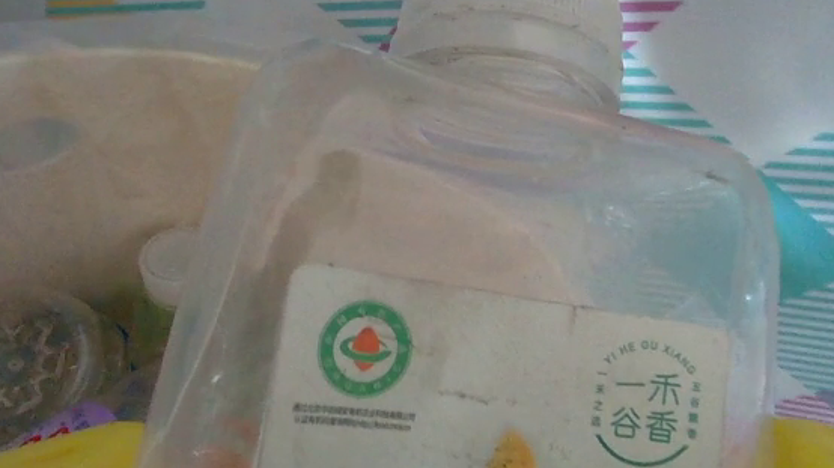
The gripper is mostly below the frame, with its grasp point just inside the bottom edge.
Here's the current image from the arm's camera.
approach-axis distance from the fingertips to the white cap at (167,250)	0.16m
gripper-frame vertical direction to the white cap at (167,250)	Down
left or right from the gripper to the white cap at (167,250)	Left
